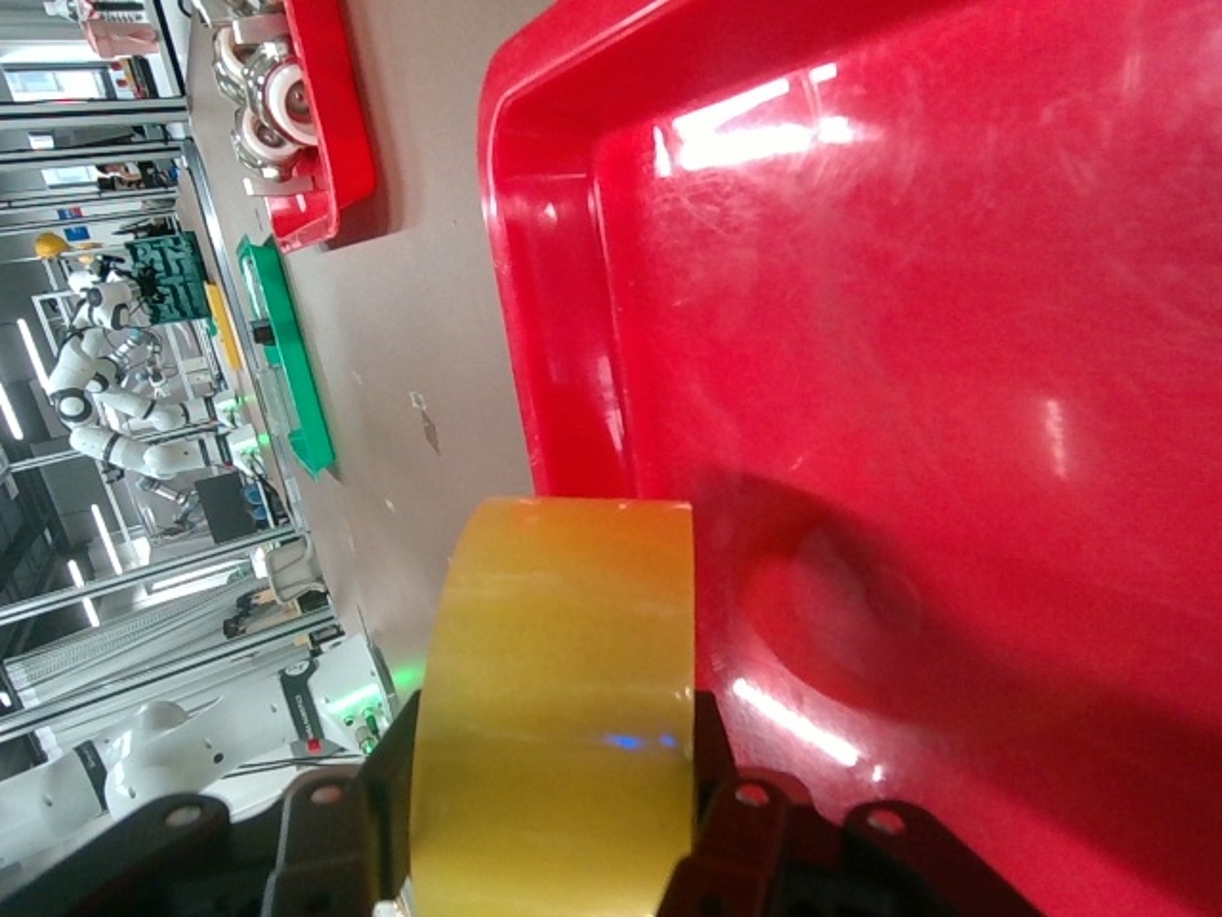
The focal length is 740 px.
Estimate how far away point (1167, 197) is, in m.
0.098
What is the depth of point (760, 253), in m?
0.171
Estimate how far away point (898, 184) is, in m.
0.134
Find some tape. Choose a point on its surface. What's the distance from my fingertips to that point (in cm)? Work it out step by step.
Where the fingertips would meet: pixel (567, 730), depth ≈ 16.4 cm
Tape: pixel (554, 705), depth ≈ 12.3 cm
Ahead = object depth − fingertip depth = 12.3 − 16.4 = -4.1 cm
Right of the fingertips ≈ 0.1 cm
Down from the fingertips ≈ -1.9 cm
Distance = √(ahead² + right² + down²) = √((-4.1)² + 0.1² + (-1.9)²) = 4.5 cm
